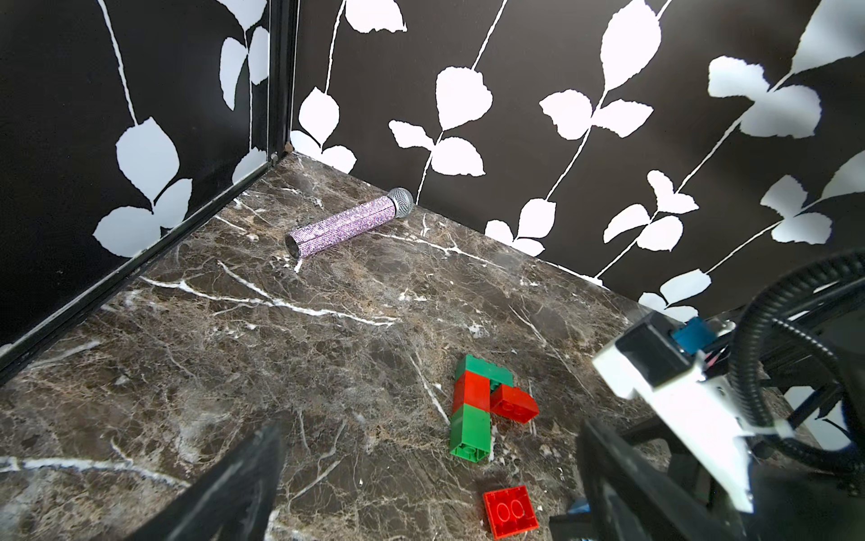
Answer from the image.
**The gripper needs to line up with the sequinned microphone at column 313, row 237; what side-to-side move does that take? A rough figure will do.**
Approximately 149 mm left.

**Sideways distance, fingertips to the green brick at column 470, row 421? A rough figure will do.**
That's 47 mm right.

**how far till the fingertips are even with the green brick at column 470, row 421
A rough figure will do.**
Around 147 mm to go.

**how far away is the sequinned microphone from the camera in this shot
A rough figure will do.**
407 mm from the camera.

